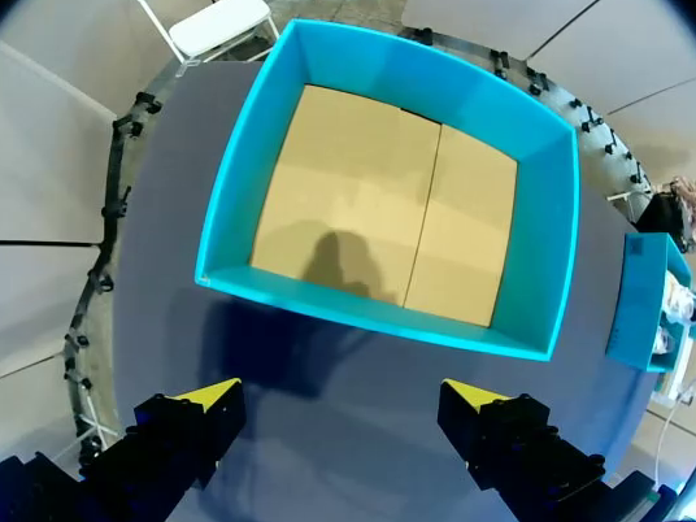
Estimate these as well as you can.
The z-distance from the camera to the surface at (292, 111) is 0.339 m.
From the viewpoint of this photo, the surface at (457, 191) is 0.365 m away.
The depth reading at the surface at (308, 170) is 0.350 m.
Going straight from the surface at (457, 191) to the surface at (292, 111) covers 0.259 m.
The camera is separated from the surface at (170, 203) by 0.339 m.
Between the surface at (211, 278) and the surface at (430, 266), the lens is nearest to the surface at (211, 278).
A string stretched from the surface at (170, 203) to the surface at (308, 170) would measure 0.210 m.
